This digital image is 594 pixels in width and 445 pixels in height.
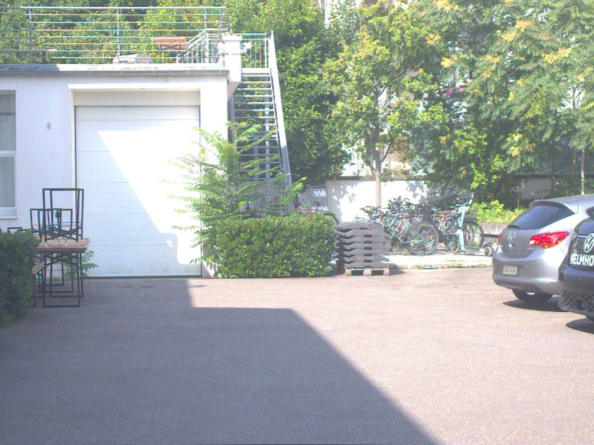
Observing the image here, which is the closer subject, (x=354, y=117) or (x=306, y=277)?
(x=306, y=277)

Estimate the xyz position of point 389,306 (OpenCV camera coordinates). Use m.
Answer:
(1.26, 1.14, 17.29)

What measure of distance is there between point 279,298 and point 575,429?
10548mm

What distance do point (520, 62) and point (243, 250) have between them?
11492 millimetres

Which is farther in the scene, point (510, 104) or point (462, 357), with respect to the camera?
point (510, 104)

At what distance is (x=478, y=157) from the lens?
3275cm

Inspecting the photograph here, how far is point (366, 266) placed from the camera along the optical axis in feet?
75.7

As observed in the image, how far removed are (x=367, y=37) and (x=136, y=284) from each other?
17924 millimetres

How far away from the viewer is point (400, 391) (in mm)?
10017

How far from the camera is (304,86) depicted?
1400 inches

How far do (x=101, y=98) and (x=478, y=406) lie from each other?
654 inches

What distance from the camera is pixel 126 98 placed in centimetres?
2483

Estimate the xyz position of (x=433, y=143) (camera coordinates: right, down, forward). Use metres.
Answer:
(3.95, -2.27, 36.73)

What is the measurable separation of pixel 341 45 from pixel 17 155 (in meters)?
14.5

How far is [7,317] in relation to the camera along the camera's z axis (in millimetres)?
11865

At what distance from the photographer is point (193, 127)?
82.2 feet

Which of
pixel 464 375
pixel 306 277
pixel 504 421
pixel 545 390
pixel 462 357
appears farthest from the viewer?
pixel 306 277

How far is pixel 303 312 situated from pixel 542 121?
18238 mm

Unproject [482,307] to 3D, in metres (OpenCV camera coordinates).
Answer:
(2.51, 1.15, 17.26)

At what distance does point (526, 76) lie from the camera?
32433 mm

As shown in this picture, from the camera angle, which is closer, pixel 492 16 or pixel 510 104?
pixel 510 104

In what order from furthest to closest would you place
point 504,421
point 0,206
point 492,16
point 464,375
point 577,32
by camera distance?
1. point 492,16
2. point 577,32
3. point 0,206
4. point 464,375
5. point 504,421

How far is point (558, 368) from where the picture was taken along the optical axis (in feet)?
37.6
